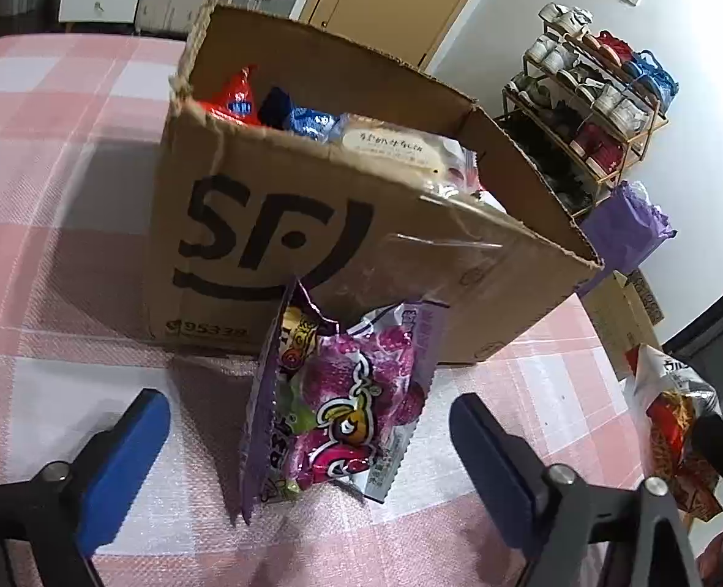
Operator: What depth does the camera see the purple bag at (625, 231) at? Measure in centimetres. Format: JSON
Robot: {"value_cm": 131.2}
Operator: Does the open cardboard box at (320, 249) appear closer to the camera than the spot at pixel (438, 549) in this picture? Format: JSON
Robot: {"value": true}
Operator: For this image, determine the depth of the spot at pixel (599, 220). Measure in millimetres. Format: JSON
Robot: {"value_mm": 1419}
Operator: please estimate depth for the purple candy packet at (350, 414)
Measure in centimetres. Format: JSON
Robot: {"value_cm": 14.5}
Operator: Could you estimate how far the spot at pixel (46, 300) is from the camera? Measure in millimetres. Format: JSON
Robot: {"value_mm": 144}
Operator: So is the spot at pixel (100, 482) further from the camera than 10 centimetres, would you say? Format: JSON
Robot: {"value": false}
